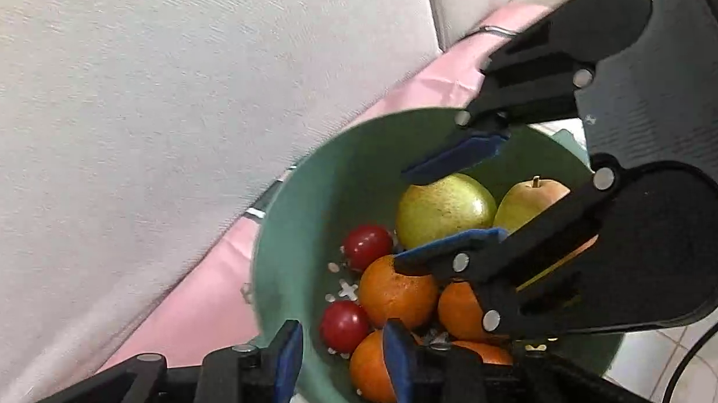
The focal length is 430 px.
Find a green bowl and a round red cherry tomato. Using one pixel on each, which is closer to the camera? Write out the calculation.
Green bowl: pixel (350, 183), depth ~ 23.8 cm
Round red cherry tomato: pixel (340, 332), depth ~ 20.8 cm
Comparison: 20.8 < 23.8
Closer: round red cherry tomato
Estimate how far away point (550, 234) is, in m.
0.111
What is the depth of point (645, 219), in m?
0.086
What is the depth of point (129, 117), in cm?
29.3
